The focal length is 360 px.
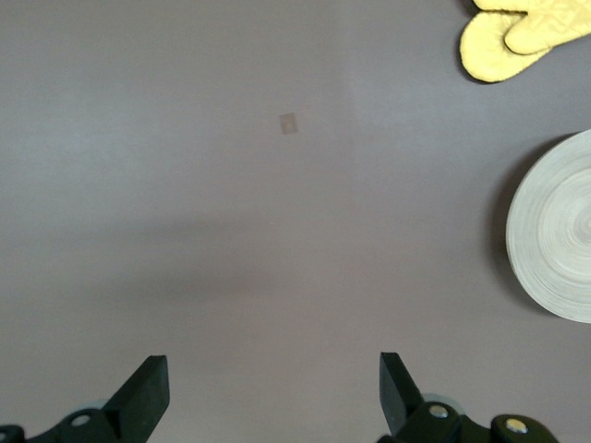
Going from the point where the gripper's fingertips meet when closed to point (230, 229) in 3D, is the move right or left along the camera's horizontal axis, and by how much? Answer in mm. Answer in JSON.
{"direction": "left", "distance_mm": 99}

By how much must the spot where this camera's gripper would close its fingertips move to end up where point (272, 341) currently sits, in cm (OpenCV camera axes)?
(-3.3, 13.7, 44.6)

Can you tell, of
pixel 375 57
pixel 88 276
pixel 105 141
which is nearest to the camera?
pixel 375 57

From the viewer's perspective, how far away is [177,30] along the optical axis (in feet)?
1.74

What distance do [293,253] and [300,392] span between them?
25.3cm

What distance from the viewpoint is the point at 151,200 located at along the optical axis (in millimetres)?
575

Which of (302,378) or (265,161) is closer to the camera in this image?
(265,161)

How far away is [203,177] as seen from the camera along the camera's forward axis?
1.854ft

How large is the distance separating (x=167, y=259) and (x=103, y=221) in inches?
4.78

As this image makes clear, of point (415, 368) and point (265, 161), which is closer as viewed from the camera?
point (265, 161)

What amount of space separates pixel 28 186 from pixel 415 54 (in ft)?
2.11

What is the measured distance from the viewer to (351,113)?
541 mm

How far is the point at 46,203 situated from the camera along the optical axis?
1.909 feet

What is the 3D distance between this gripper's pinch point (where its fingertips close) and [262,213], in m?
0.42

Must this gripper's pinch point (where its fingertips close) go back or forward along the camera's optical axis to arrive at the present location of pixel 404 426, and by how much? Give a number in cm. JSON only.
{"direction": "back", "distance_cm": 6.5}

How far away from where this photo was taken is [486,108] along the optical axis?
533 millimetres

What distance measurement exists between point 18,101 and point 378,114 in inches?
21.96

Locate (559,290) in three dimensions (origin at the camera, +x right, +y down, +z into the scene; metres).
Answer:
(0.409, 0.102, 0.556)

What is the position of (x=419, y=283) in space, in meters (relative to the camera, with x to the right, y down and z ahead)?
(0.198, 0.095, 0.584)

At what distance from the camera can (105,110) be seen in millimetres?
553

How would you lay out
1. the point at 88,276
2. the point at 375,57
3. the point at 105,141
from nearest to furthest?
1. the point at 375,57
2. the point at 105,141
3. the point at 88,276

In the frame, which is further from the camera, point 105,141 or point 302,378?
point 302,378

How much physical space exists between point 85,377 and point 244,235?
0.40 m

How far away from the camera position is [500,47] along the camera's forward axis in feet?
1.65

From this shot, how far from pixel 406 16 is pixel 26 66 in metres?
0.58

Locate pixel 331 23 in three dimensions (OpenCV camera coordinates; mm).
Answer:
(49, -296, 520)

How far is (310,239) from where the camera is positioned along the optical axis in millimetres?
576
